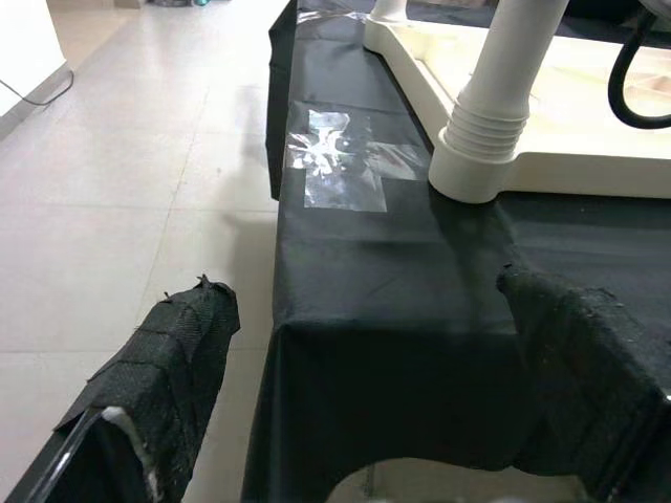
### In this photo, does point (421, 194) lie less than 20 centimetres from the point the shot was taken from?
no

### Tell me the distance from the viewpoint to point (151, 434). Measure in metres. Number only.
0.065

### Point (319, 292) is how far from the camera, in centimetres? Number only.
22.4

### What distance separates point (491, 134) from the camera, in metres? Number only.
0.277

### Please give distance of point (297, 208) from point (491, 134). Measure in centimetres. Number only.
13.6

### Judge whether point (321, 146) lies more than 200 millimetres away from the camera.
yes

